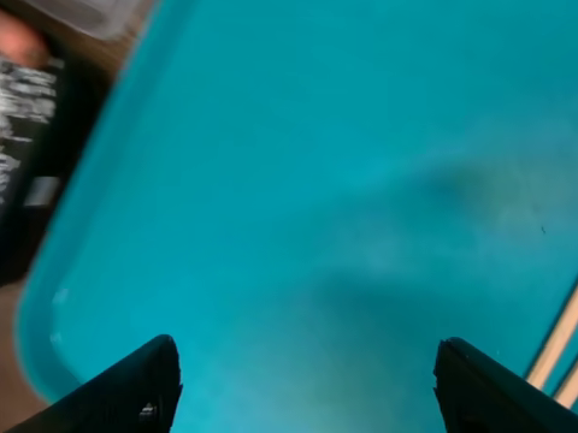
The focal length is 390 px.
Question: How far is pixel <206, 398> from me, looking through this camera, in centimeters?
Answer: 23 centimeters

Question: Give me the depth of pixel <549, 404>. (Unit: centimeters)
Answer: 6 centimeters

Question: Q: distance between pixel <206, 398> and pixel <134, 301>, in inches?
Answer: 3 inches

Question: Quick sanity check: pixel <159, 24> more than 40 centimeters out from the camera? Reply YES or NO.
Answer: NO

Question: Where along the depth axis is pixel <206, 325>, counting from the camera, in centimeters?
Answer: 23 centimeters

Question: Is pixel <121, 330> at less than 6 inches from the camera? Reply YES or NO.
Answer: NO

